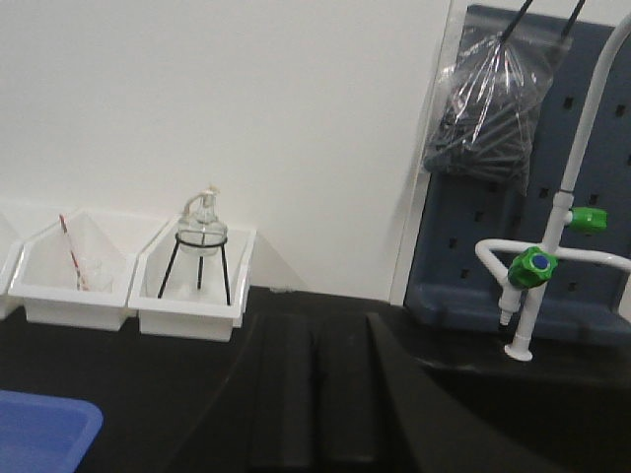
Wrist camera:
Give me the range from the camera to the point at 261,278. ~93.0 cm
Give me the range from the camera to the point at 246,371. ~9.1 cm
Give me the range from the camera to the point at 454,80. ~79.4 cm
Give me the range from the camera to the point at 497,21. ~77.5 cm
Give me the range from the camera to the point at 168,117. ~83.7 cm
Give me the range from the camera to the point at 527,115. ~77.7 cm
